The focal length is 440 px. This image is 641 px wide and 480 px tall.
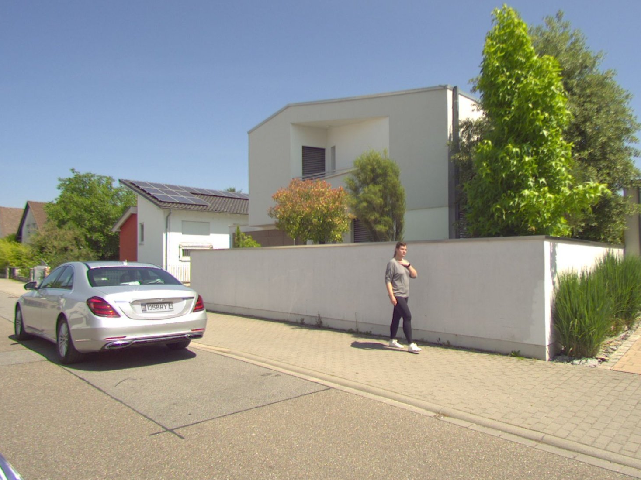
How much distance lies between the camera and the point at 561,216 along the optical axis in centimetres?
638

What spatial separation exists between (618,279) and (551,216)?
2.49 m

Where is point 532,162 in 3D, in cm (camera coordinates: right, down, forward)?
(321, -114, 647)

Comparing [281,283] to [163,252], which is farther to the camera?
[163,252]

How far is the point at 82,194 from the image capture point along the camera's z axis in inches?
1756

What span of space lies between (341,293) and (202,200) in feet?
71.7

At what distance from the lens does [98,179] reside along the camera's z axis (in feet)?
148

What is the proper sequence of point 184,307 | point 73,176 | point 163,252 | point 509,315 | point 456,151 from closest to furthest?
point 184,307, point 509,315, point 456,151, point 163,252, point 73,176

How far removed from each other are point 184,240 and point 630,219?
21.5 metres

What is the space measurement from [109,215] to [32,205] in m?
19.2

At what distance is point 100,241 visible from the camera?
1633 inches

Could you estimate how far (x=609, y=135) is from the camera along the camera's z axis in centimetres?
912

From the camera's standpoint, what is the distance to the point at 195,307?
6074 mm

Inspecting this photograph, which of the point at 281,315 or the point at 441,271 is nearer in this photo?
the point at 441,271

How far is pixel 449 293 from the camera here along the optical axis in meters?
7.20

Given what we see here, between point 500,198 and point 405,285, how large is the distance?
2.05m

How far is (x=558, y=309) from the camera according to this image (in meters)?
6.33

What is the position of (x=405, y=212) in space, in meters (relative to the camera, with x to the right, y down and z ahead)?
(1.71, -0.53, 8.69)

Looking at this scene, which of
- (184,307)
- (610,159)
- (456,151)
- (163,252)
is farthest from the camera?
(163,252)

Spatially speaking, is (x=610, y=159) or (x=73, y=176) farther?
(x=73, y=176)

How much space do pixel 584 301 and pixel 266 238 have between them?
47.9 ft

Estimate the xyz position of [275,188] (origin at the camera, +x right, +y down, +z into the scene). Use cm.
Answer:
(-181, -199, 1756)

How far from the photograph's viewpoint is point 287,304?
33.7 feet
